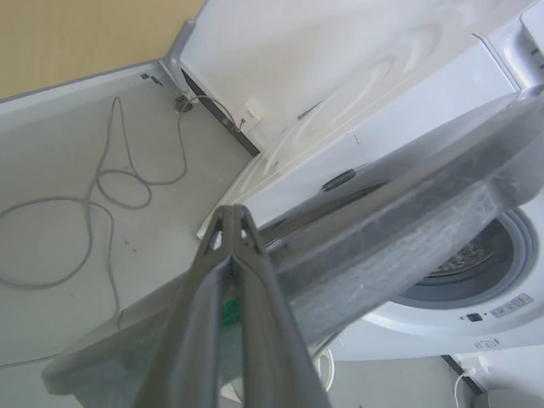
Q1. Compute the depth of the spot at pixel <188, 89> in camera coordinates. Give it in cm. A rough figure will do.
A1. Around 107 cm.

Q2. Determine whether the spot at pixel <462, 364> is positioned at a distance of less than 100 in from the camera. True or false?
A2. True

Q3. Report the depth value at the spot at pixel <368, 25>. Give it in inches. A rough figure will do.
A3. Around 32 in.

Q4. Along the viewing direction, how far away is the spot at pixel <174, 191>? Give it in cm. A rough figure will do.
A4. Its depth is about 83 cm.

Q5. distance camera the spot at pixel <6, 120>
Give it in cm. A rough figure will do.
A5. Approximately 57 cm.

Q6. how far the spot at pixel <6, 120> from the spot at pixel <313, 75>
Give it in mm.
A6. 882 mm

